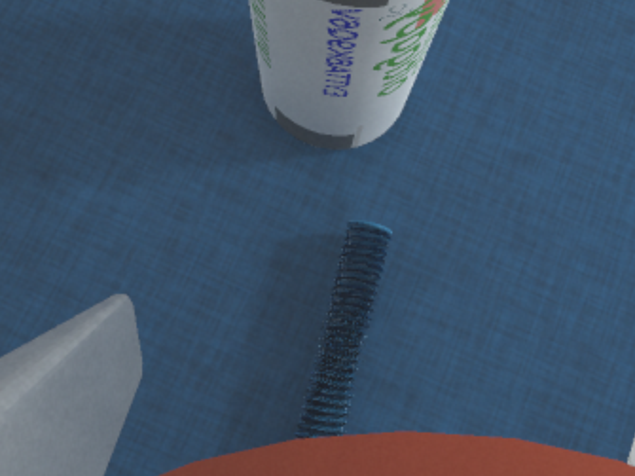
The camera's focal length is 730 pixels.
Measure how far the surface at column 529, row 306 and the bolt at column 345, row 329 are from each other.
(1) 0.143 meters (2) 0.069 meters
(2)
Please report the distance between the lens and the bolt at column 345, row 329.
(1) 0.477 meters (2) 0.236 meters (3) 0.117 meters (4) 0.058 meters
(2)
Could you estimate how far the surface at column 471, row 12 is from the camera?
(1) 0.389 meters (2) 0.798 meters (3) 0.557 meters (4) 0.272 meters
(4)
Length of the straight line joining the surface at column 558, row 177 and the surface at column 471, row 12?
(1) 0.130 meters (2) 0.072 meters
(2)
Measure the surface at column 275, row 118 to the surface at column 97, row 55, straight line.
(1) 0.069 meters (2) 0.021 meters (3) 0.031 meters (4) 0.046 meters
(1)
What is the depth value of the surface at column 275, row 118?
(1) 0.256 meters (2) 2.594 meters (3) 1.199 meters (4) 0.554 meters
(1)
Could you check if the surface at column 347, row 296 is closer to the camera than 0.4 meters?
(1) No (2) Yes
(2)
